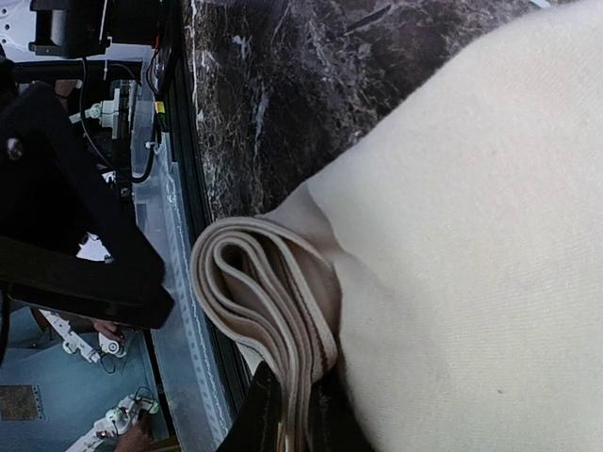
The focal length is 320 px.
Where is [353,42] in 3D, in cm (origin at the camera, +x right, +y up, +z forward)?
(1.7, 5.1, 7.9)

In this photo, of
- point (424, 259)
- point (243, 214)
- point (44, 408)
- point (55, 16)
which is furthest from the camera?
point (44, 408)

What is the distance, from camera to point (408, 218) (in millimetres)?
63

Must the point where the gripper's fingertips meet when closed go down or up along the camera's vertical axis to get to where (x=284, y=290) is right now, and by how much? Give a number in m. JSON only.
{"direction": "up", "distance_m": 0.035}

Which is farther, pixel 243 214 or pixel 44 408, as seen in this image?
pixel 44 408

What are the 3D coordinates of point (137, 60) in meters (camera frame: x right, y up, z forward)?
(-0.322, 0.342, 0.556)

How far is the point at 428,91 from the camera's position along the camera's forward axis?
6.1 cm

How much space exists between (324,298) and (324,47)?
2.94 inches

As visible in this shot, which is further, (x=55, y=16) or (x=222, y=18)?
(x=55, y=16)

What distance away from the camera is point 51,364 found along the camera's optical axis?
740mm

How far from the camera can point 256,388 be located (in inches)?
2.93

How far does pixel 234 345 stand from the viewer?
6.96 inches

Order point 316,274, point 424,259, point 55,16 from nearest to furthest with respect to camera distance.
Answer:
point 424,259, point 316,274, point 55,16

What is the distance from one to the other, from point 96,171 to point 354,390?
0.315 feet

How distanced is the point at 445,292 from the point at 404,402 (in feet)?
0.095

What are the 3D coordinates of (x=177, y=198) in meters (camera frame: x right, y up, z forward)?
(-0.094, 0.023, 0.253)

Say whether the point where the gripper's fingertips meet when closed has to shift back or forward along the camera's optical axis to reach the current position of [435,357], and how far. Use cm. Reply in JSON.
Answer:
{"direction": "back", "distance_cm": 3.6}

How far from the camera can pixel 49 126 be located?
0.252ft

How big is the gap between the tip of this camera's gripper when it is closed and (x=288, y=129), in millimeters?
87

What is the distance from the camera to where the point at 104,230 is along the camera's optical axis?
8.1 centimetres

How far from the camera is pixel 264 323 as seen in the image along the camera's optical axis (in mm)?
83

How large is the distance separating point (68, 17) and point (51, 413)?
1004 mm

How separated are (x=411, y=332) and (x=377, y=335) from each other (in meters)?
0.010

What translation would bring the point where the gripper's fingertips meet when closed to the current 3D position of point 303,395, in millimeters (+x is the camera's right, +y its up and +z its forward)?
(3, 7, -16)

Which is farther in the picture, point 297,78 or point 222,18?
point 222,18

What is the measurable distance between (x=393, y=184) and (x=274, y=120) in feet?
0.220

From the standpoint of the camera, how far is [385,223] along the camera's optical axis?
68 mm
